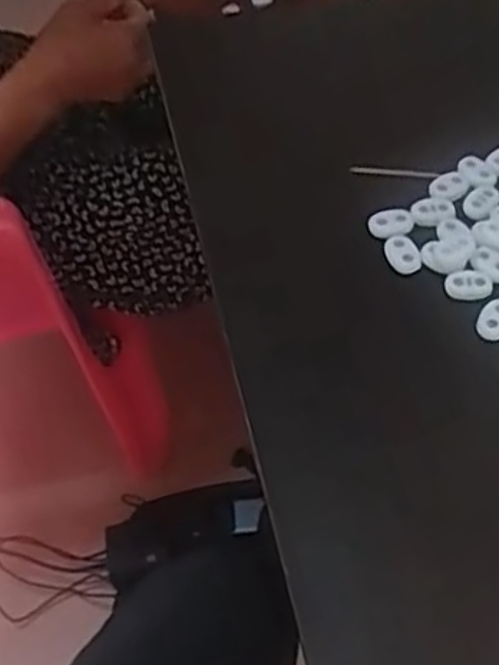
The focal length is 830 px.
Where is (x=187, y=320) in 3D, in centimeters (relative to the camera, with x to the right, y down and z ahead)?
(-7.1, -1.2, 101.2)

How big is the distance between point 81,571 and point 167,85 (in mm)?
702

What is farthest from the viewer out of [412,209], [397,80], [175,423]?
[175,423]

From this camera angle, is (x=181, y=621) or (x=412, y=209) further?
(x=181, y=621)

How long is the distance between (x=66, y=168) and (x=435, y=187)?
1.978 feet

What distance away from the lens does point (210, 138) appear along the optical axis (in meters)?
0.63

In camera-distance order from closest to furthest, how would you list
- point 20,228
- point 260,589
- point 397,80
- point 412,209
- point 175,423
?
point 412,209 → point 260,589 → point 397,80 → point 20,228 → point 175,423

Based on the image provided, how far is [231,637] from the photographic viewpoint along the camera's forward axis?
508mm

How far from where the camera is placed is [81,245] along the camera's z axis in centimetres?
94.2

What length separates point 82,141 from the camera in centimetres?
100.5

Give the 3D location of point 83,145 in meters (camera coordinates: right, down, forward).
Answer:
(-0.182, -0.209, 0.992)

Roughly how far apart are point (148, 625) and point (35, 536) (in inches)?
25.62

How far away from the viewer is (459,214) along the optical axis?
16.53 inches

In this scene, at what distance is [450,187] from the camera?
42.6 centimetres

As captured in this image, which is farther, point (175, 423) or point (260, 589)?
point (175, 423)

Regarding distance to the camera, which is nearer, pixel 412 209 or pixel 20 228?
pixel 412 209

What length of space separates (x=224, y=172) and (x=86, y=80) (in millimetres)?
237

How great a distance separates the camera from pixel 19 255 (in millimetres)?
851

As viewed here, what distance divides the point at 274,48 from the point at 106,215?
0.40m

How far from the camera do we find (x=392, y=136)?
0.65 meters

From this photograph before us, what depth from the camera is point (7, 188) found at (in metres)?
0.89

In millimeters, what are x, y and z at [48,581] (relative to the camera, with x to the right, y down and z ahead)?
(-259, 325, 1091)

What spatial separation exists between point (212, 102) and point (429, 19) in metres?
0.16
